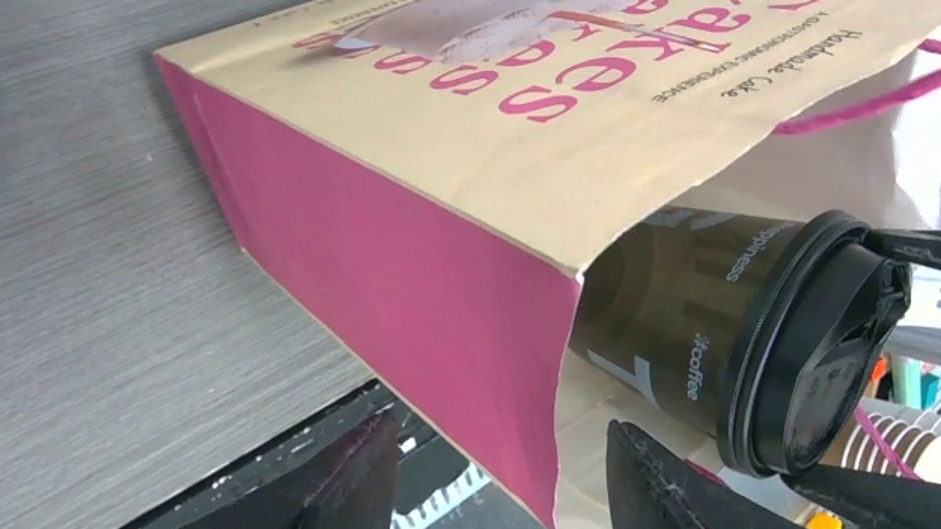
Centering the tool tip on the paper bag at (x=432, y=184) calls for a sideways translation of 15 millimeters left.
Looking down the gripper's axis, the fingertips are behind the paper bag at (x=432, y=184) by 40 millimeters.
